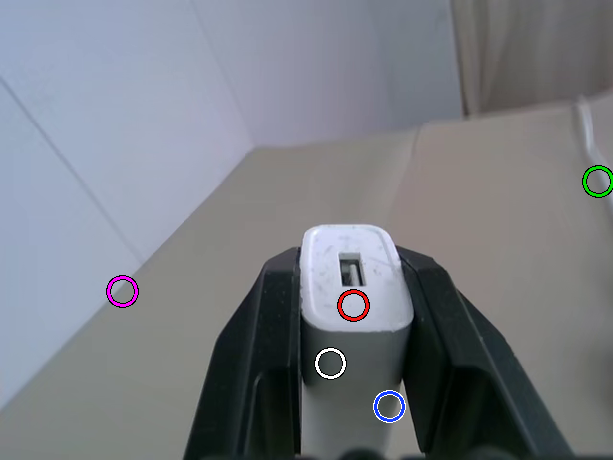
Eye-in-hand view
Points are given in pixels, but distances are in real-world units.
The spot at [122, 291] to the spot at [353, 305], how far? 588 mm
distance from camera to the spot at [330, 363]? 72 mm
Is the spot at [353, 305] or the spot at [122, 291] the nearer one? the spot at [353, 305]
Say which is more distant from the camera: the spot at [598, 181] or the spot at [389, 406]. the spot at [598, 181]
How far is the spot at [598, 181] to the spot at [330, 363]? 498 mm
